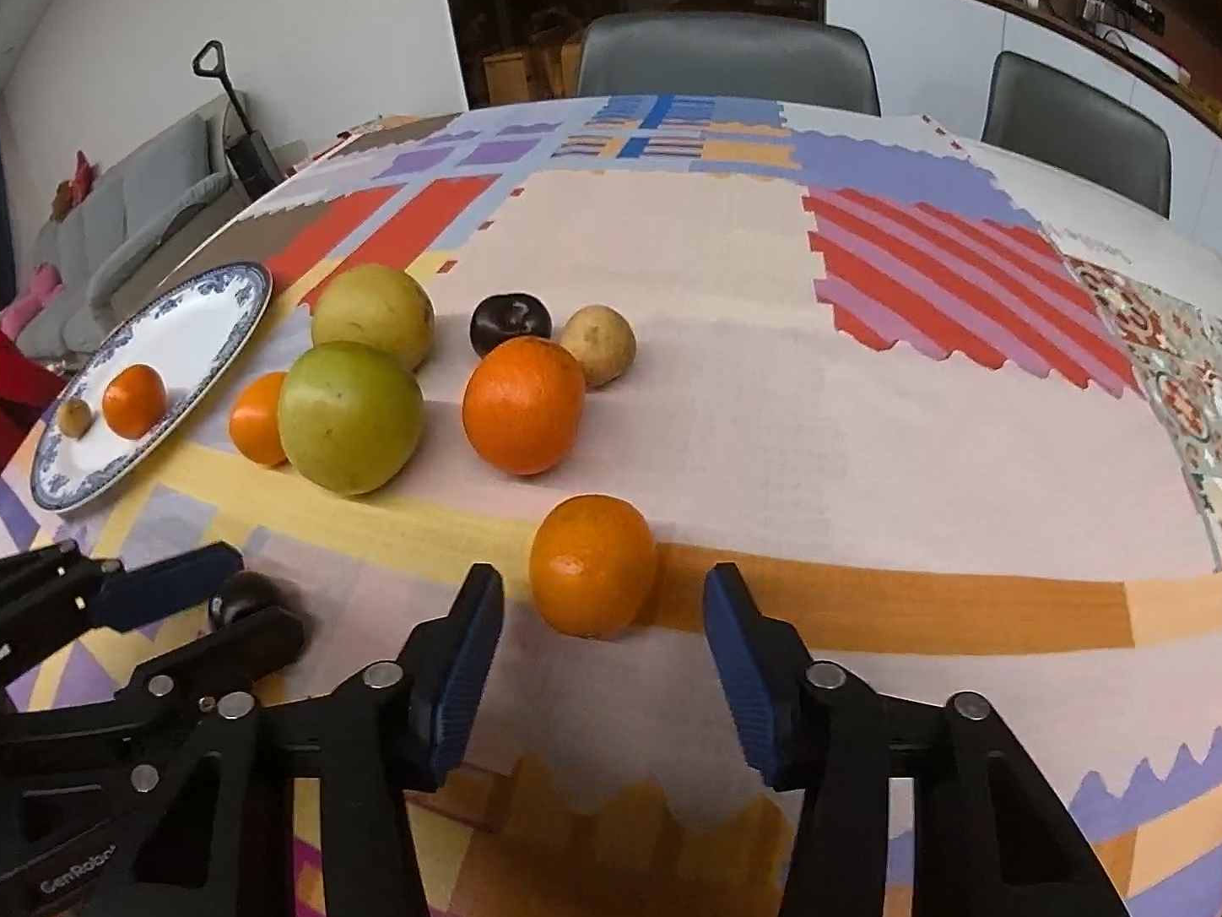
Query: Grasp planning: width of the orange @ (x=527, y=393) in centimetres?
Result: 3.3
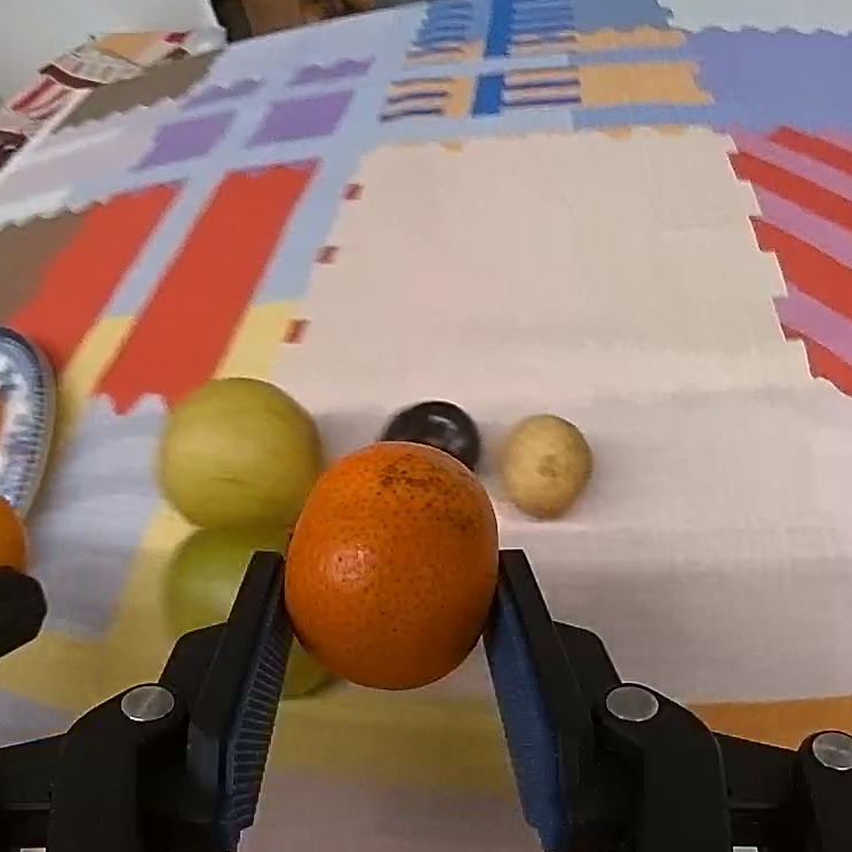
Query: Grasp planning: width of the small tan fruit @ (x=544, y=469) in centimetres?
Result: 2.5
